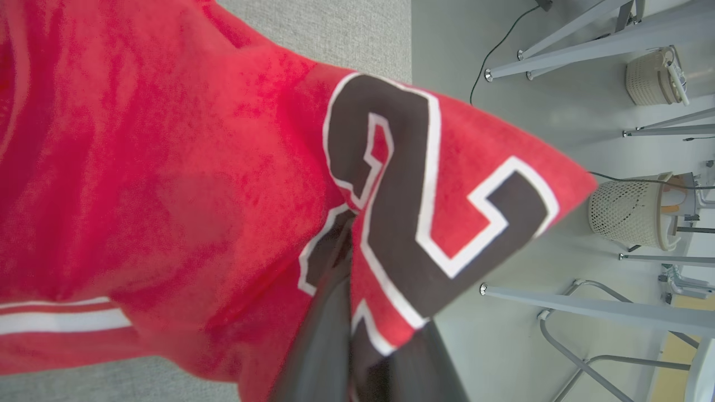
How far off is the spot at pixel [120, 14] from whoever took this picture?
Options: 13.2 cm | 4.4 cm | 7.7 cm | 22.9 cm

13.2 cm

